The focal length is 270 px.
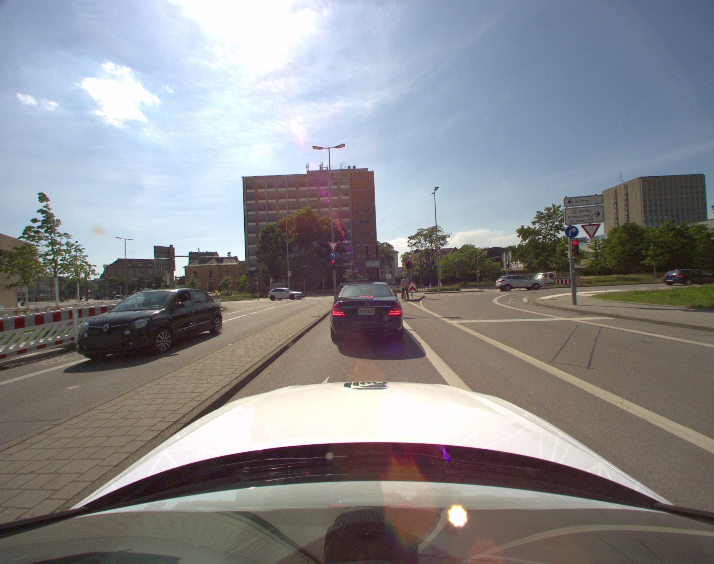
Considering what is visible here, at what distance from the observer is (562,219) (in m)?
12.9

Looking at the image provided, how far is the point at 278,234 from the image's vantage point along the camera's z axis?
191ft

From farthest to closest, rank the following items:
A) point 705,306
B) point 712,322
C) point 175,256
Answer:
point 175,256, point 705,306, point 712,322

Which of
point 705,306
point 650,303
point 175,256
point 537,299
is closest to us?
point 705,306

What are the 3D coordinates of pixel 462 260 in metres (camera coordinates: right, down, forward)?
(18.33, -3.66, 48.59)

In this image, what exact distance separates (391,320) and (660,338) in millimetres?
6585

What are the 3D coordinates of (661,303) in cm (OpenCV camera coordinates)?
(1239, 95, 1105)

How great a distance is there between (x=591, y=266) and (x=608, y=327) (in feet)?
232

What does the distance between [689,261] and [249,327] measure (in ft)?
275

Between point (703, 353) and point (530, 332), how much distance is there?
2.98m

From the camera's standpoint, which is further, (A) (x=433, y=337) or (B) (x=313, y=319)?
(B) (x=313, y=319)

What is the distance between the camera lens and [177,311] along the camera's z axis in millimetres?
6927

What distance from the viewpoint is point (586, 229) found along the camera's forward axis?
12.7m

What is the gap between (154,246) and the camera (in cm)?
2536

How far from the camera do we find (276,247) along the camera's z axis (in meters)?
57.3

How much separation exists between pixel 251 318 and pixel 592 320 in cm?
1355

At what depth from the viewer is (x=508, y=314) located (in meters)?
11.4

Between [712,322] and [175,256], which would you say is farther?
[175,256]

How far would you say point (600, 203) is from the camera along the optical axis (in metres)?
12.6

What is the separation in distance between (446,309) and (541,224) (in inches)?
2135

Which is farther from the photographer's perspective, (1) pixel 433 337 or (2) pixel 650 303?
(2) pixel 650 303

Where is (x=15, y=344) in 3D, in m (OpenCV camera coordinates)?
(-11.53, 2.11, 8.90)

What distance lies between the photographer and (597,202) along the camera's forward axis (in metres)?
12.6
